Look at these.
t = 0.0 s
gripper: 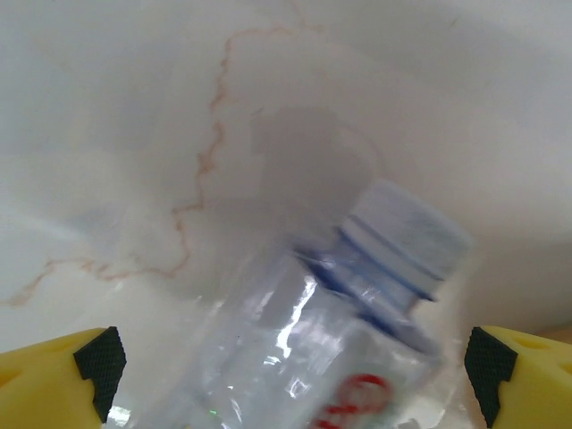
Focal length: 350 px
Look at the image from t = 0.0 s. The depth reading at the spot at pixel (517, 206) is 122 millimeters.
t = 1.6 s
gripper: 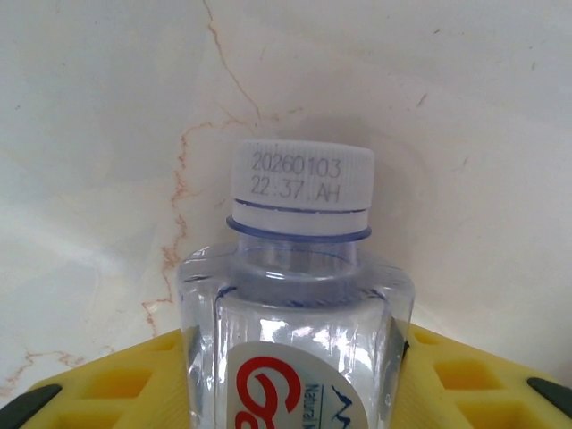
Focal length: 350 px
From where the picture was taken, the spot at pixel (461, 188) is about 105 millimeters away.
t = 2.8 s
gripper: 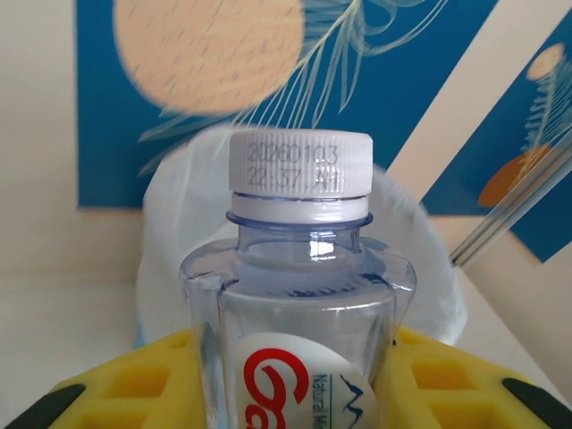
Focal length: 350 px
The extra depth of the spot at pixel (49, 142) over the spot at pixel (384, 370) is 266 millimeters.
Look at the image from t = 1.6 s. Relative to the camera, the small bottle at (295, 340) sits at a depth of 67 millimeters.
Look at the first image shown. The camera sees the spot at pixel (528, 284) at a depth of 127 millimeters.
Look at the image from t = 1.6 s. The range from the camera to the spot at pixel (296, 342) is 67 millimeters.
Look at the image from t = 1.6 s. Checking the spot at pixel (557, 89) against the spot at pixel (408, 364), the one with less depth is the spot at pixel (408, 364).
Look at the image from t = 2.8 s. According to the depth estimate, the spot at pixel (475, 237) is 816 millimeters from the camera.
